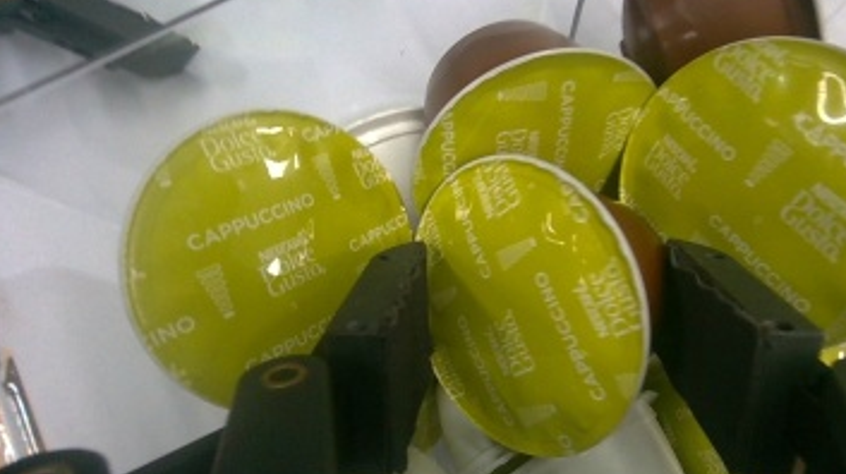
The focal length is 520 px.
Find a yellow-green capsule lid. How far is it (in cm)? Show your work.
Position in the image: (267, 216)
Endpoints: (146, 346), (352, 139)
Apparent span = √((352 - 146)² + (346 - 139)²) = 292 px
True span ≈ 4.7 cm
Distance = focal length × true span / apparent span = 520 × 4.7 / 292 = 8.4 cm
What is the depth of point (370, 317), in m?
0.065
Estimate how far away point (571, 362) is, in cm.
8.1
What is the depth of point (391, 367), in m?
0.065
